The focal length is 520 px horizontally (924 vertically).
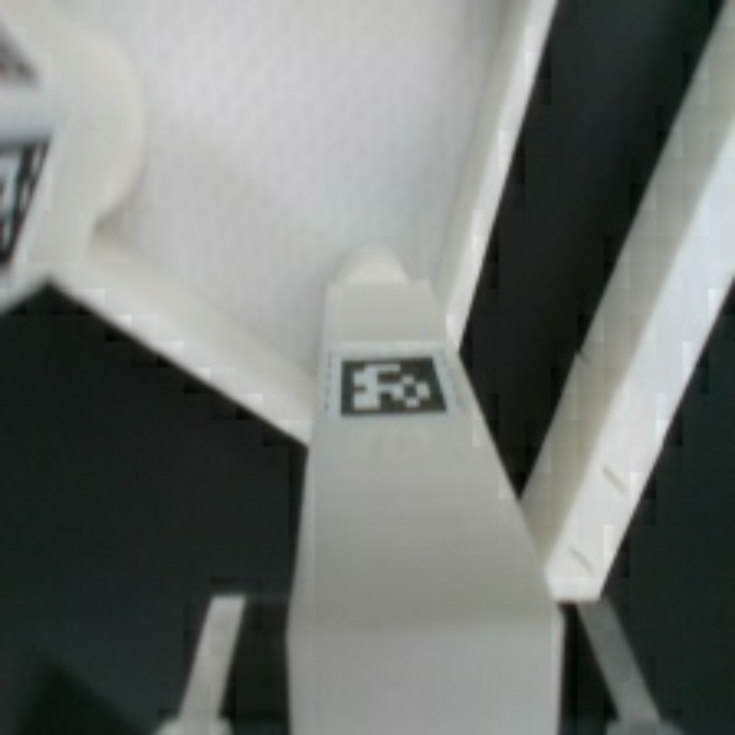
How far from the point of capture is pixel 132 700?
0.695ft

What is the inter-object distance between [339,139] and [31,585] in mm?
154

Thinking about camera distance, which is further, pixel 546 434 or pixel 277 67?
pixel 546 434

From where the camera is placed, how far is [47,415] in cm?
19.2

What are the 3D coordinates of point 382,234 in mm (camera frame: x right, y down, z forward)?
(4, -26, 190)

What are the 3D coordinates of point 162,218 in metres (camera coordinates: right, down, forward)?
(-0.074, -0.029, 0.183)

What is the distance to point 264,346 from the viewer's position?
0.627 feet

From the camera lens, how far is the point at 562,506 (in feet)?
0.607

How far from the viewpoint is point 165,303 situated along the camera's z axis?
178 mm

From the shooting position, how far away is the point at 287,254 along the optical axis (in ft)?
0.619

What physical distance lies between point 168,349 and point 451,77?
111mm

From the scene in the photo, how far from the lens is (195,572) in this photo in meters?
0.206

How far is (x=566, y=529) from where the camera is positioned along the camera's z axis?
0.183 meters

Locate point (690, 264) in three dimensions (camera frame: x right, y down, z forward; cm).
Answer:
(10.5, -1.8, 17.2)

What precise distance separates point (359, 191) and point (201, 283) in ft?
0.197

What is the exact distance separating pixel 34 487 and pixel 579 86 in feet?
0.721

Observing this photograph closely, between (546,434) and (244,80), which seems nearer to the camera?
(244,80)

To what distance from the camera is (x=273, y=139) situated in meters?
0.183

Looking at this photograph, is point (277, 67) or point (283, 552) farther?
point (283, 552)

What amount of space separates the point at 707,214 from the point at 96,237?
0.205 m
